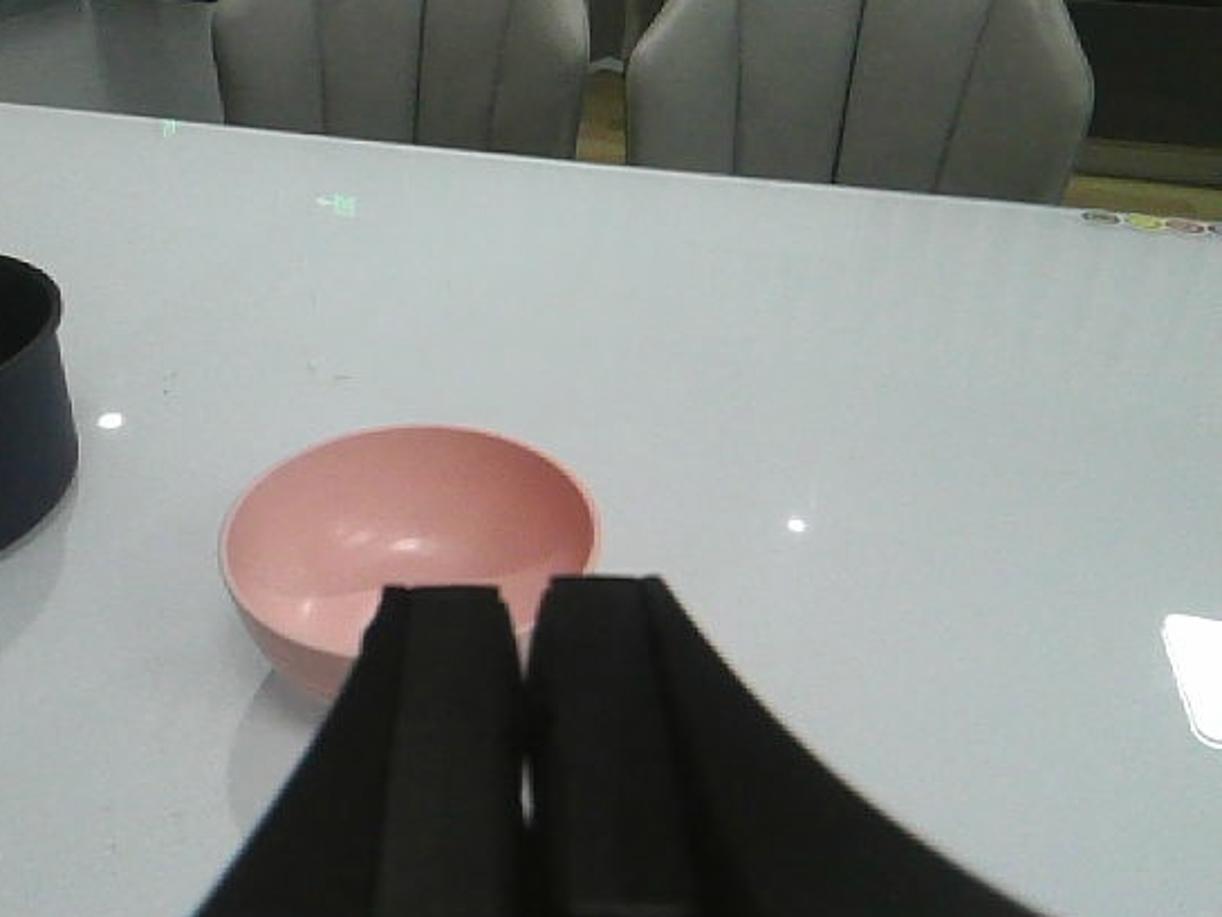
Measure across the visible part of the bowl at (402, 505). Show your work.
Physical size ≈ 13.3 cm
Edge pixels: (235, 597), (585, 493)
Apparent size = √((585 − 235)² + (597 − 493)²) = 365 px
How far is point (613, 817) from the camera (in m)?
0.085
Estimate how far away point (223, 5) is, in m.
1.293
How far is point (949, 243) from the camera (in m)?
0.759
